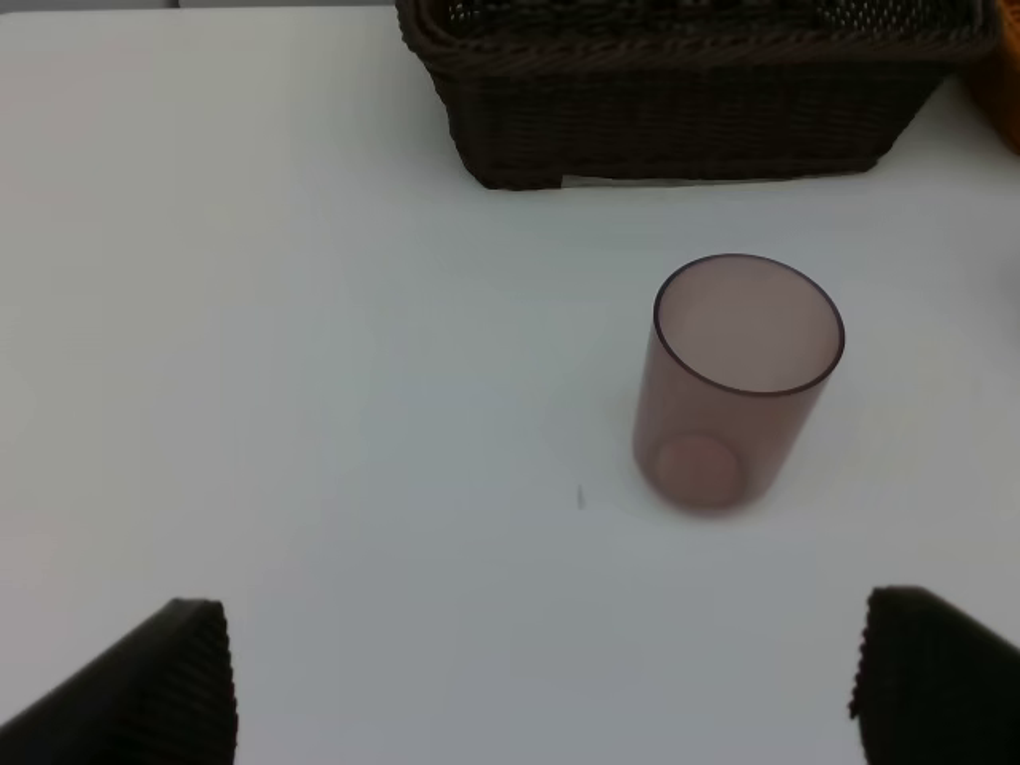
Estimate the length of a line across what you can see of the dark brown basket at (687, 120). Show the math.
Real size ≈ 24.8 cm
Edges: (440, 95), (929, 95)
Apparent size = 929 − 440 = 489 px
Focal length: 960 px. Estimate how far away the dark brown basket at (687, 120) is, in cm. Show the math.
Depth = focal length × real size ÷ apparent size = 960 × 24.8 ÷ 489 = 48.7 cm
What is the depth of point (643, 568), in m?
0.394
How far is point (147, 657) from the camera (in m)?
0.101
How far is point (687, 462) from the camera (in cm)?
37.8
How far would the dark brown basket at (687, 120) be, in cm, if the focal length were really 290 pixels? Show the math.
Depth = focal length × real size ÷ apparent size = 290 × 24.8 ÷ 489 = 14.7 cm
